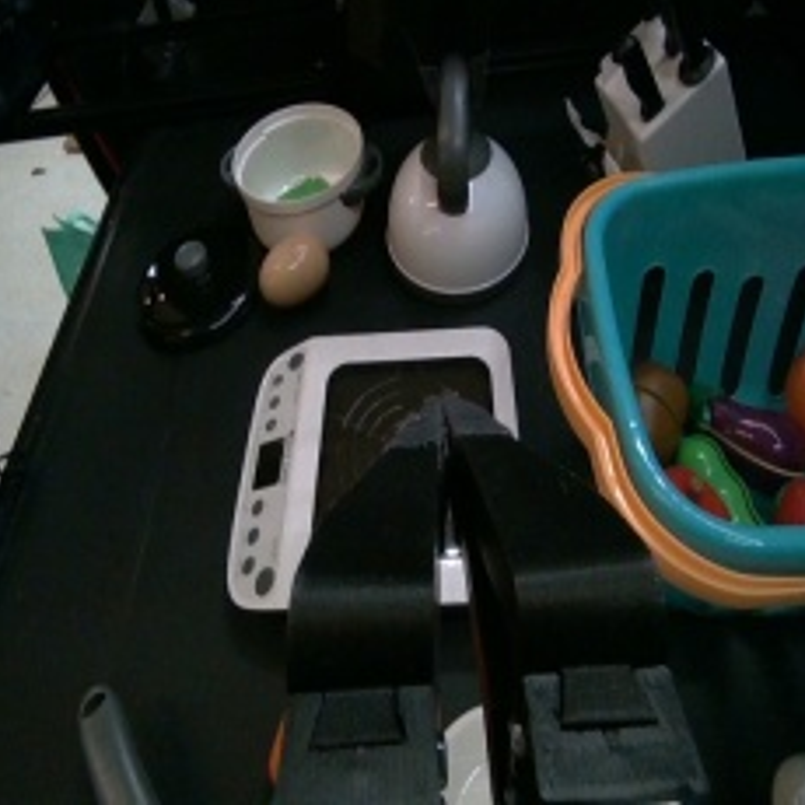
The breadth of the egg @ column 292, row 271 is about 53 millimeters.
